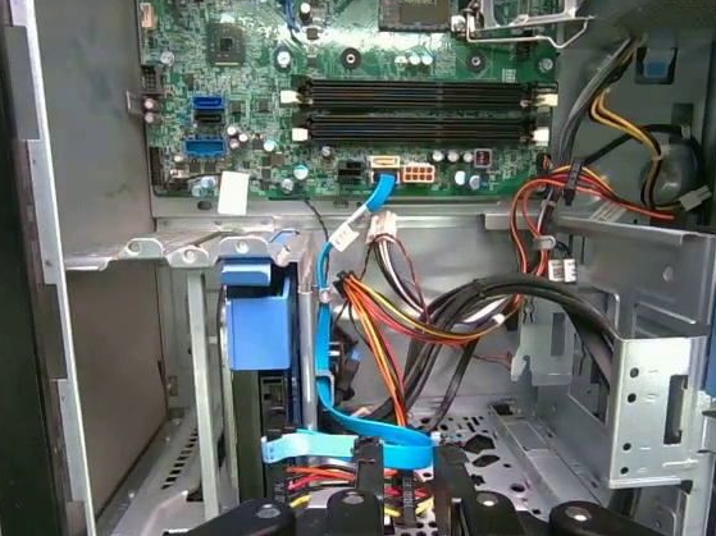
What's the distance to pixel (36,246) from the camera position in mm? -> I'd say 162 millimetres.
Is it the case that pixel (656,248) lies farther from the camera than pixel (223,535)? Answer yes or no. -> Yes
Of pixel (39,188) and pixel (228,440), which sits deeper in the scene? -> Pixel (228,440) is deeper.
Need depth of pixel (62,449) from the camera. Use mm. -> Depth: 172 millimetres.
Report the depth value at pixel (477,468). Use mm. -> I'd estimate 285 millimetres.
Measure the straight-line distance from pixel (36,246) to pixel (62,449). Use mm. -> My estimate is 69 millimetres.
